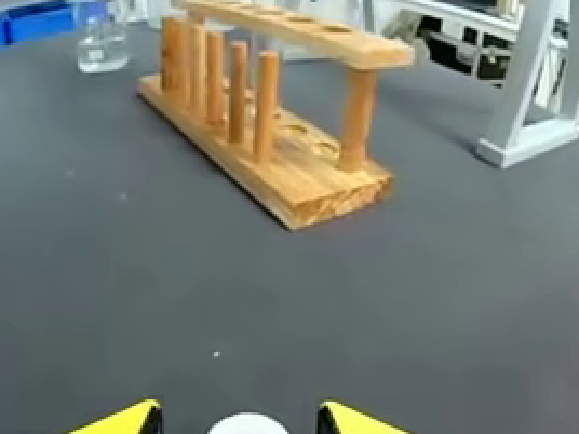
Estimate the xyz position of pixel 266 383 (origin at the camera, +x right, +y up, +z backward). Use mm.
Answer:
(-7, -55, -144)

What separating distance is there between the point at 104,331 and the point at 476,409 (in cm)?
13.7

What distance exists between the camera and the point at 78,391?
132mm

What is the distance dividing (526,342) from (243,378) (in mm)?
116

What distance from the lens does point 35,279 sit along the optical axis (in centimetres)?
17.5

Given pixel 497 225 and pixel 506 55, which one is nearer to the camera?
pixel 497 225

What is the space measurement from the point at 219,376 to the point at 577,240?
219mm

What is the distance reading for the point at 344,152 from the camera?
23.9 centimetres

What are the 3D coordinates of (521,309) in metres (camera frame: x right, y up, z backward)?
(0.104, -0.039, -0.182)

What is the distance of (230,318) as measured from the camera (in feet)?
0.550

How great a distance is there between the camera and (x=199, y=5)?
0.999 feet

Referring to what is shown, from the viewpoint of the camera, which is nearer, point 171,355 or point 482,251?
point 171,355

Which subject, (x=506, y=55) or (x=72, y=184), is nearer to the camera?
(x=72, y=184)

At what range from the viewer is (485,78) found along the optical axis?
123.68 inches

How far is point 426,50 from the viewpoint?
9.961 feet

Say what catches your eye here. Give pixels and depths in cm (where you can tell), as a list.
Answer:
- rack [277, 150]: 26.1 cm
- glass beaker [100, 33]

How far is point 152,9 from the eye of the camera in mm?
646

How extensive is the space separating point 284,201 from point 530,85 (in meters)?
0.202
